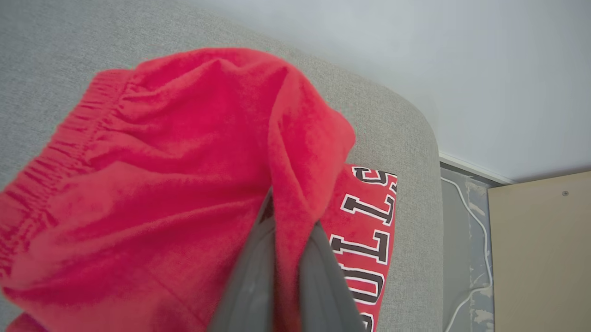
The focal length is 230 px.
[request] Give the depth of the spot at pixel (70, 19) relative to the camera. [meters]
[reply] I'd say 0.161 m.
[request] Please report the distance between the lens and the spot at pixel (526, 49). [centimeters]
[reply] Approximately 27.9 cm.
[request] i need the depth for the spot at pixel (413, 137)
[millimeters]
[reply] 249 mm, roughly.
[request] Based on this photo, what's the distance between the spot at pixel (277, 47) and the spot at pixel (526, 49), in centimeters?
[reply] About 32.8 cm, straight-line.
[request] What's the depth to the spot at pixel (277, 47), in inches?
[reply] I'd say 8.5 in.
